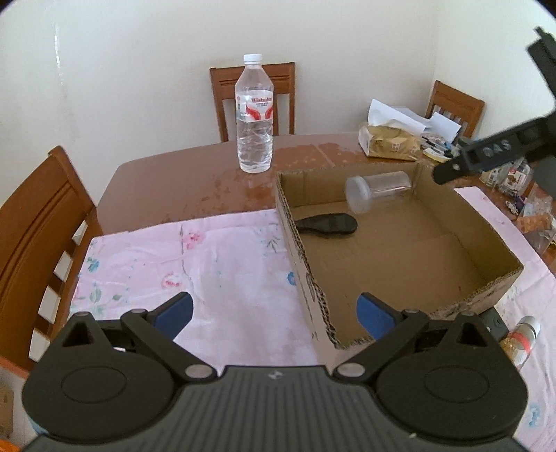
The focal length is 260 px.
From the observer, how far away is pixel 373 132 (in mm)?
505

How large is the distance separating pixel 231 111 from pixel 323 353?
44.22 inches

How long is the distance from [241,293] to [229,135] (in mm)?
1025

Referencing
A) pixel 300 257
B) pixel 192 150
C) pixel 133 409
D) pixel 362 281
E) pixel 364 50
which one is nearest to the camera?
pixel 133 409

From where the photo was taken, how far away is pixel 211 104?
3.500ft

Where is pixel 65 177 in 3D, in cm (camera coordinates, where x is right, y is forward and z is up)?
(-39.3, 35.8, 10.5)

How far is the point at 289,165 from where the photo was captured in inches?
19.56

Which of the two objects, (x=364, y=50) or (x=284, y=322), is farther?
(x=364, y=50)

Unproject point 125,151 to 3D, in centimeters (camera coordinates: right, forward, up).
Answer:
(-73.9, 108.5, 40.8)

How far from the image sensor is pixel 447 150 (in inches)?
21.73

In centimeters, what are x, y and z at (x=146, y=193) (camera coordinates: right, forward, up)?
(-23.9, 43.6, 7.5)

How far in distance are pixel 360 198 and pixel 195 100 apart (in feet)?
3.337

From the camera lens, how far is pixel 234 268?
0.301m

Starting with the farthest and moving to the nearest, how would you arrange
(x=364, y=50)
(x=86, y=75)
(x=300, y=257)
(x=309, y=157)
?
(x=364, y=50) → (x=86, y=75) → (x=309, y=157) → (x=300, y=257)

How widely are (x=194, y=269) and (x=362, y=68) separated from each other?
1322 millimetres

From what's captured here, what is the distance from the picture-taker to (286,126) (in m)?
1.174

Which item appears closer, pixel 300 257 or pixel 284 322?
pixel 300 257

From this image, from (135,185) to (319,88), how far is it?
104.8 centimetres

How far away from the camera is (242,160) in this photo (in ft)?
1.526

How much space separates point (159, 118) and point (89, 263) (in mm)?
976

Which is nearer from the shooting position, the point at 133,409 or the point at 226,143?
the point at 133,409

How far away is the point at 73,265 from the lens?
0.301m

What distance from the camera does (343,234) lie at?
326mm
